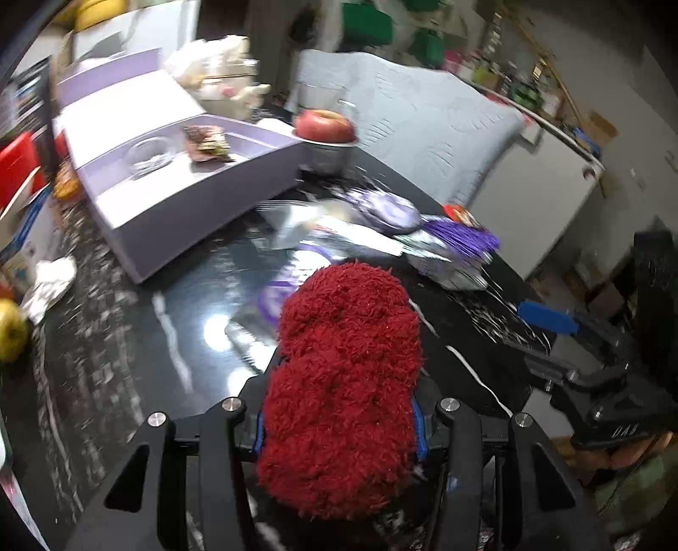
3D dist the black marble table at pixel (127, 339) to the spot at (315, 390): 16.2 centimeters.
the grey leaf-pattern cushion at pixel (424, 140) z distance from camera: 44.9 centimeters.
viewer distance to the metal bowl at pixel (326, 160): 29.3 centimeters.
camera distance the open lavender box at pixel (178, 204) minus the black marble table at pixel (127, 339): 3.0 centimeters.
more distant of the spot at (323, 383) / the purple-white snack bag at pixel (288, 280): The purple-white snack bag at pixel (288, 280).
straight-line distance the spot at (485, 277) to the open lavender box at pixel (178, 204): 31.0 centimeters.
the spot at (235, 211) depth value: 23.8 centimeters.
